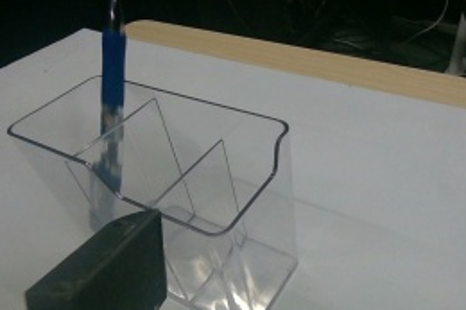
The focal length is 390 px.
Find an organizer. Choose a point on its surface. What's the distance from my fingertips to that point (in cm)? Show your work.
Where the fingertips would meet: pixel (320, 226), depth ≈ 11.2 cm
Organizer: pixel (223, 248), depth ≈ 15.6 cm
Ahead = object depth - fingertip depth = 15.6 - 11.2 = 4.4 cm
Right of the fingertips ≈ -3.5 cm
Down from the fingertips ≈ 1.1 cm
Straight-line distance = sqrt(ahead^2 + right^2 + down^2) = sqrt(4.4^2 + (-3.5)^2 + 1.1^2) = 5.7 cm
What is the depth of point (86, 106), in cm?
21.4
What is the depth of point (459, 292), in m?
0.222
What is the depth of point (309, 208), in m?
0.275
